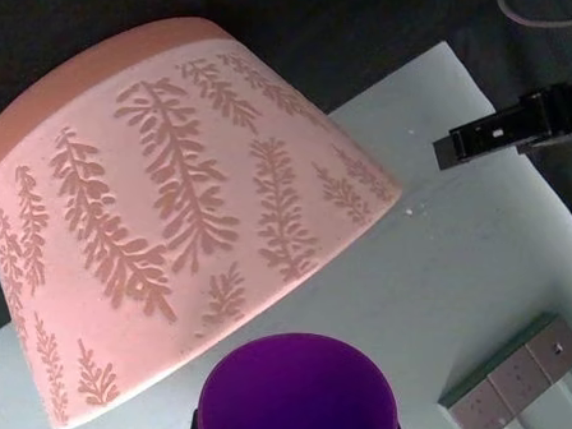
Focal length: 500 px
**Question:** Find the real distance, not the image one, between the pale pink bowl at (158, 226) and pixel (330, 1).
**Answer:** 14.9 cm

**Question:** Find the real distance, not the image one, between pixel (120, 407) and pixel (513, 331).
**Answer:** 68.3 cm

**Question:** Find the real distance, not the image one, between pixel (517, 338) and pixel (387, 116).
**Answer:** 45.1 cm

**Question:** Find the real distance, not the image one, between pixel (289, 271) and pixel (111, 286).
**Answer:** 3.9 cm

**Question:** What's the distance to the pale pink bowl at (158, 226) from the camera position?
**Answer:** 11.0 cm

